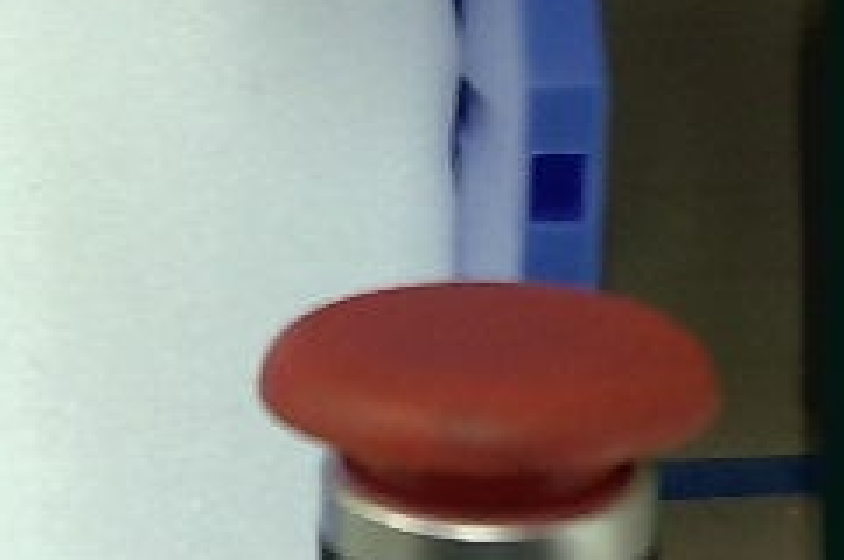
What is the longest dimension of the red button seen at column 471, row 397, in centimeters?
About 3.9 centimeters.
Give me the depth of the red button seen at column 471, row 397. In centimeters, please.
About 13.3 centimeters.
